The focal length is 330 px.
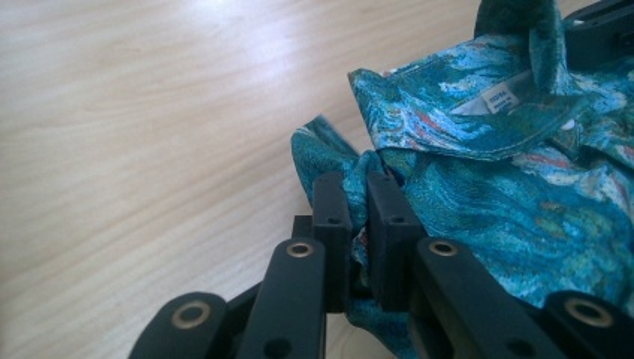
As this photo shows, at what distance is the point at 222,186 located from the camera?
202mm

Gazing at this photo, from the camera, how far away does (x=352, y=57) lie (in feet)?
0.930

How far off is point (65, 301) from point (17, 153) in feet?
0.372

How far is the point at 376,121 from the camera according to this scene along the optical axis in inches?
5.83

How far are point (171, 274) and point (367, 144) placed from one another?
0.146 metres

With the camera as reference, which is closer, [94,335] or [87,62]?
[94,335]

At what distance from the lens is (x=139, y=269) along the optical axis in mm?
170

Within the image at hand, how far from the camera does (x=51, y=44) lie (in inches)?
10.64

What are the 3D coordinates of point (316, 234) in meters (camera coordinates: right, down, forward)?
(0.000, 0.013, 0.079)

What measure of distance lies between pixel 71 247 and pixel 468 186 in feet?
0.680

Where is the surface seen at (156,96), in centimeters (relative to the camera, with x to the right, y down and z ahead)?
(-12.1, -6.3, 24.3)

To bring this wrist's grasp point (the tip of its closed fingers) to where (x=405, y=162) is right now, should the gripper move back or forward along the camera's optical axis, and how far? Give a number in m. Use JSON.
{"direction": "forward", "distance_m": 0.026}

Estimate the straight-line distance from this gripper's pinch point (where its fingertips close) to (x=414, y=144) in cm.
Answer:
5.1

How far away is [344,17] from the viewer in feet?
1.051

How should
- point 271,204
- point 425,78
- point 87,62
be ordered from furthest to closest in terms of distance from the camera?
point 87,62, point 271,204, point 425,78

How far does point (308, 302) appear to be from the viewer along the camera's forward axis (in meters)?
0.056

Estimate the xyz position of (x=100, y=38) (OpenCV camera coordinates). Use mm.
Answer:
(-187, -123, 279)

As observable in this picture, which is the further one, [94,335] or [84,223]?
[84,223]

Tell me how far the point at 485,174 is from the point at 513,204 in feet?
0.058

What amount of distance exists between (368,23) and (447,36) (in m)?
0.078

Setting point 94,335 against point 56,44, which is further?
point 56,44

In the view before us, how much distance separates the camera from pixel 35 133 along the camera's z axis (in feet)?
0.710

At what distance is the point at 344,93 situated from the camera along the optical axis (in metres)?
0.257

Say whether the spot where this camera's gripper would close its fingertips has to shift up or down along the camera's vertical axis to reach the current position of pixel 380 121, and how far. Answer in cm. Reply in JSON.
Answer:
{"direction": "up", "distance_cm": 3.4}

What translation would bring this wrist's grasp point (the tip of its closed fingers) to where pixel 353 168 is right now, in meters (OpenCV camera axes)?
(0.005, -0.012, 0.016)

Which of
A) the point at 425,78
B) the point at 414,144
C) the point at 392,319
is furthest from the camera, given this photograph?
the point at 425,78

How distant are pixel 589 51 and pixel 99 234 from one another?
0.283m
